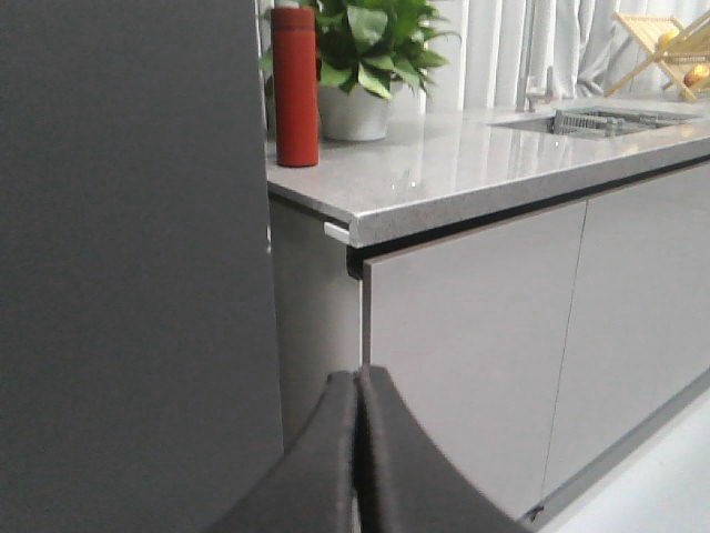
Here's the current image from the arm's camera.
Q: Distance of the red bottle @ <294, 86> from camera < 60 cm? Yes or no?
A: no
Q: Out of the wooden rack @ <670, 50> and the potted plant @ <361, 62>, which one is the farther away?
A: wooden rack
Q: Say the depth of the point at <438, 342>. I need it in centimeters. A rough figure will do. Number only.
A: 81
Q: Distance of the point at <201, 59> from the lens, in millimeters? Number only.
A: 412
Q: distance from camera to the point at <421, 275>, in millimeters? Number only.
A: 731
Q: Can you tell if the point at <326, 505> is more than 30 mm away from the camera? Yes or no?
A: yes
